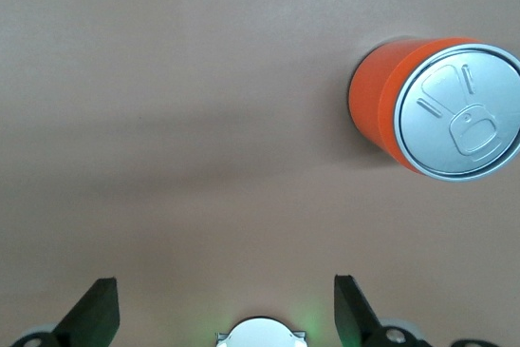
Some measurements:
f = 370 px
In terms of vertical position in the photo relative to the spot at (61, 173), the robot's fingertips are further down.
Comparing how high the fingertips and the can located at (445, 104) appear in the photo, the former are lower.
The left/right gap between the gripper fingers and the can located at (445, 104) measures 23.7 centimetres to the right.
